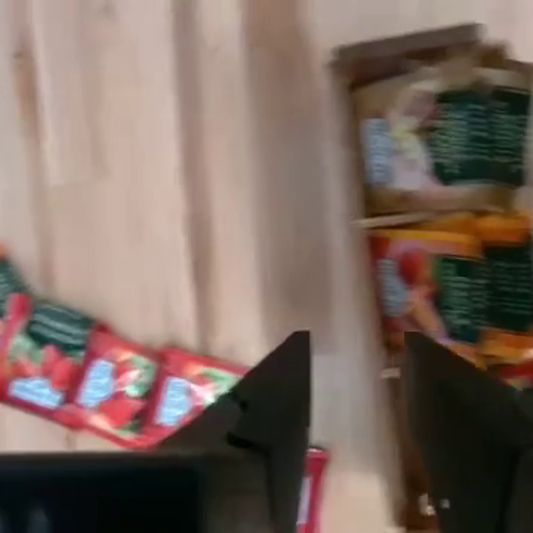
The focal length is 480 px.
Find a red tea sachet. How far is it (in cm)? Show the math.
Location: (113, 401)
Endpoints: (107, 439), (131, 344)
Size in pixels = √((131 - 107)² + (439 - 344)²) = 98 px
True size ≈ 6.4 cm
Depth = focal length · true size / size in pixels = 480 · 6.4 / 98 = 31.3 cm
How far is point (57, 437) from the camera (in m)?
0.312
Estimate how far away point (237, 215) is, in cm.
29.3
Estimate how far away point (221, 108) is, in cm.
28.9
